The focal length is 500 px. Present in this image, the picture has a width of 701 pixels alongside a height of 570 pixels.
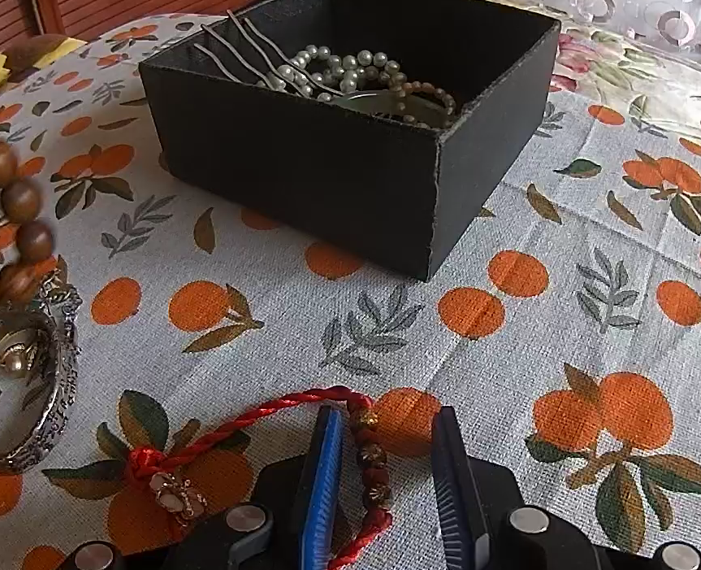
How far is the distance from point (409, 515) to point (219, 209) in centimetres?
13.4

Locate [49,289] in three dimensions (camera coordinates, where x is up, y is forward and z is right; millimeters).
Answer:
(-1, 169, -117)

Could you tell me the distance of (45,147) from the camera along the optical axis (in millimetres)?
244

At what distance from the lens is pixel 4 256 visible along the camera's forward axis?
18.4 cm

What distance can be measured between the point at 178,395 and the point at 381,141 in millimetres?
91

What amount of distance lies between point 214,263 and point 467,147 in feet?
0.308

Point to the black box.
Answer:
(357, 160)

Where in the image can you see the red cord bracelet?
(260, 416)

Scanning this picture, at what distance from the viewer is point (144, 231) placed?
7.34 inches

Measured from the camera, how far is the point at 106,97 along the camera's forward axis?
10.91 inches

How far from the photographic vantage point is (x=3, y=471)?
0.119 m

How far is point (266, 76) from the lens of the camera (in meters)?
0.221

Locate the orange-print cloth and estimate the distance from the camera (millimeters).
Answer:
(633,323), 146 millimeters

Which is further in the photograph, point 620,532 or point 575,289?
point 575,289

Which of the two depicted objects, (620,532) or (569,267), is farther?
(569,267)

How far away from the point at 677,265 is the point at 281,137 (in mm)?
151

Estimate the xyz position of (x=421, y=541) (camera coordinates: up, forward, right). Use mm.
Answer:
(-61, 108, 16)

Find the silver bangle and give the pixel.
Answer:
[8, 380]

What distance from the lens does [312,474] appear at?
0.091m

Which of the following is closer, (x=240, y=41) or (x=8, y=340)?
(x=8, y=340)

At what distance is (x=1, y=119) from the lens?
284mm
